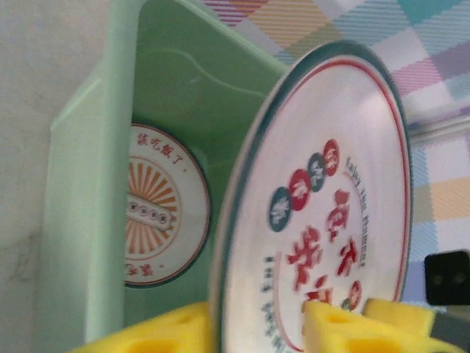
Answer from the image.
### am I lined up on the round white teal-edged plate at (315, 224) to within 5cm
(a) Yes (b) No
(a)

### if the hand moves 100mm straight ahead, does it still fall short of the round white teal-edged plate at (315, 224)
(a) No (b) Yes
(a)

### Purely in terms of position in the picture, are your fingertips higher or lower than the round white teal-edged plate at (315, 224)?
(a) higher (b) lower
(b)

